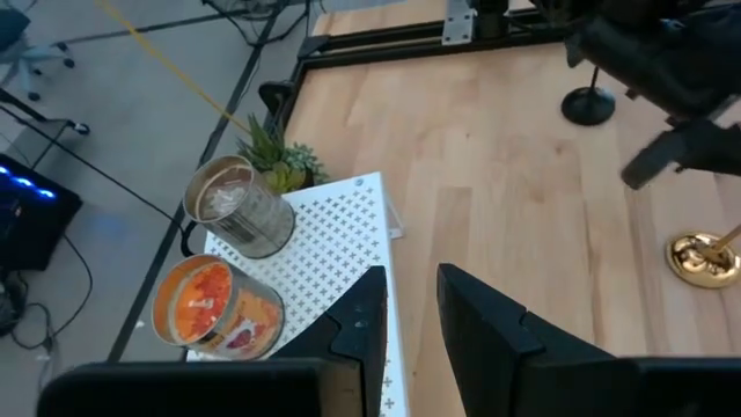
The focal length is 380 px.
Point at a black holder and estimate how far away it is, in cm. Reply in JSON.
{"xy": [589, 107], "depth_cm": 53.4}
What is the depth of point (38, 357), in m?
1.716
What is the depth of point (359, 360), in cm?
5.8
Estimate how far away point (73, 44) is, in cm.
324.0
